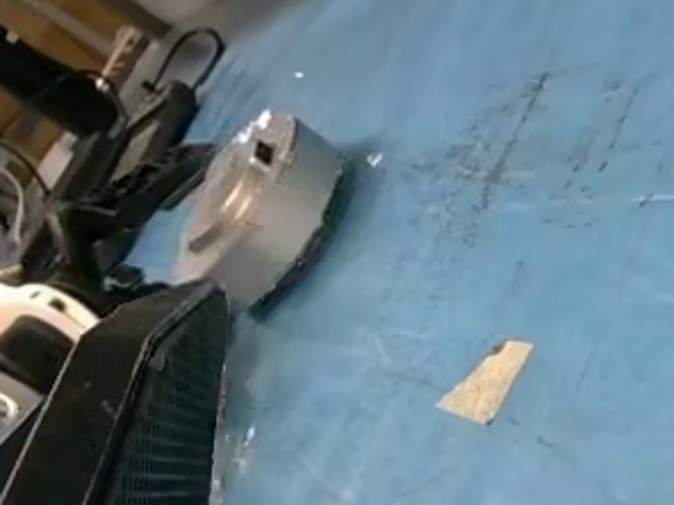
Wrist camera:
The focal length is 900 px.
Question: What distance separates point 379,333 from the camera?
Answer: 304mm

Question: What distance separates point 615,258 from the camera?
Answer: 227mm

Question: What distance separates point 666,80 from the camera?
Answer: 246mm

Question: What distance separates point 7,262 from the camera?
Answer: 419mm

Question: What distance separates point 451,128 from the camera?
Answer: 337mm

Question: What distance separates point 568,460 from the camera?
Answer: 205mm

